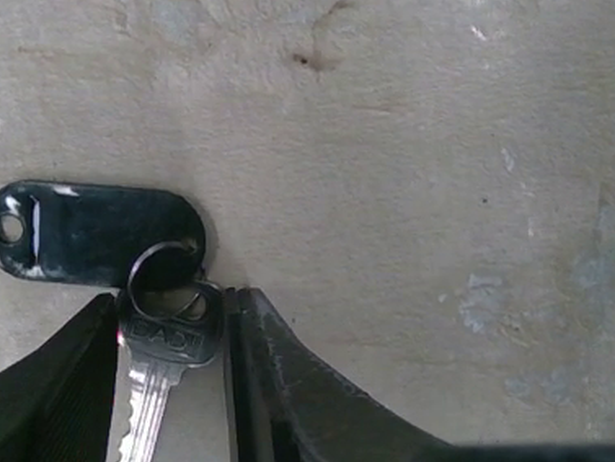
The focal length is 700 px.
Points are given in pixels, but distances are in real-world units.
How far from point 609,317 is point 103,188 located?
4.40 inches

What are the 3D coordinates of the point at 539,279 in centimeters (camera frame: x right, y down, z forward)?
(4.9, 1.0, 15.7)

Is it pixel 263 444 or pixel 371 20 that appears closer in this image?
pixel 263 444

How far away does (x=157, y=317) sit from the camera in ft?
0.485

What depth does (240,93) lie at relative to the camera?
0.144 meters

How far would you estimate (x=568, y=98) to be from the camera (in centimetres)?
14.9

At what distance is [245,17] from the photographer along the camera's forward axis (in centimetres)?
14.1

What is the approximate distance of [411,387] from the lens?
161mm

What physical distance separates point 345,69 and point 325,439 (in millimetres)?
86

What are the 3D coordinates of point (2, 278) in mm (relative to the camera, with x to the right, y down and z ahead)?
(-68, 11, 149)

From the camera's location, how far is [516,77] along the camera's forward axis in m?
0.147

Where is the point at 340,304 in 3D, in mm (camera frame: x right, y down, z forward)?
(6, 16, 156)

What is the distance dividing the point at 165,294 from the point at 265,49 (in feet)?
0.184

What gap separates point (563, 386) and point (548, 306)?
1.9 centimetres

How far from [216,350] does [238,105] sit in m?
0.053

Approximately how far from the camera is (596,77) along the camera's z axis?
148 millimetres

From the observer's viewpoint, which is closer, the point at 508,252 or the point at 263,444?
the point at 263,444

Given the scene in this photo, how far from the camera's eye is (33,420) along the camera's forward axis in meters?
0.079

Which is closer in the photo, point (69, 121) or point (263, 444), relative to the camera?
point (263, 444)

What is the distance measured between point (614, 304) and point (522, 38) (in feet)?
0.197

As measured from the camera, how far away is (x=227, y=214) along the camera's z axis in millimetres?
150
